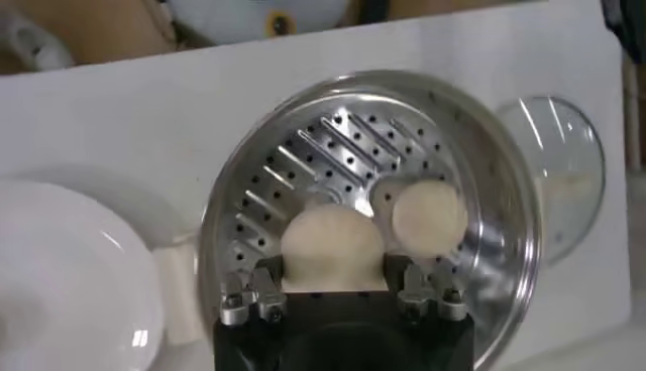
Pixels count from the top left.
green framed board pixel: not in this picture
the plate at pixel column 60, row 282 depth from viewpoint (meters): 0.410
